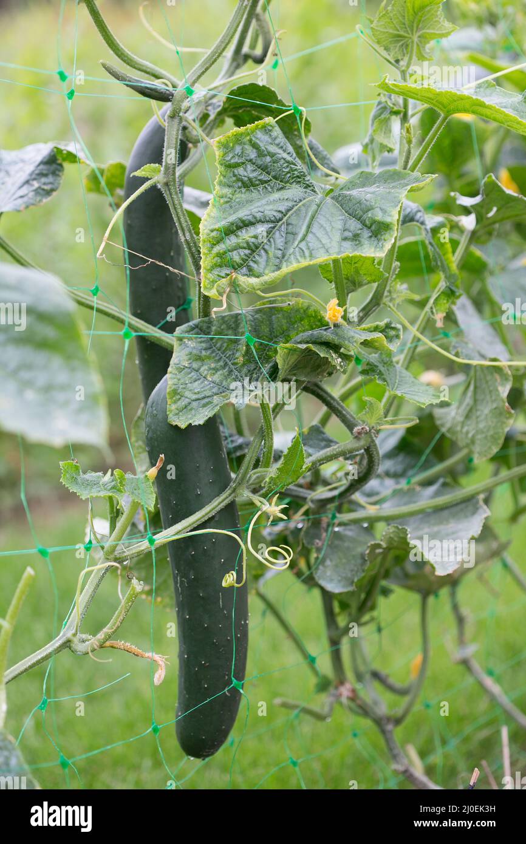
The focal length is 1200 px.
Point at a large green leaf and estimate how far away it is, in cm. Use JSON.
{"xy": [289, 212], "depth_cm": 67.8}
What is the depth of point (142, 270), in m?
0.79
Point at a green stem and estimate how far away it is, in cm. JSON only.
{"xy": [177, 197], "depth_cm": 69.1}
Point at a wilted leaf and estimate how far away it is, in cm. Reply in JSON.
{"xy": [478, 411], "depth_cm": 86.6}
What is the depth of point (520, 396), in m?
0.97
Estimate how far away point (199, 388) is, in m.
0.71
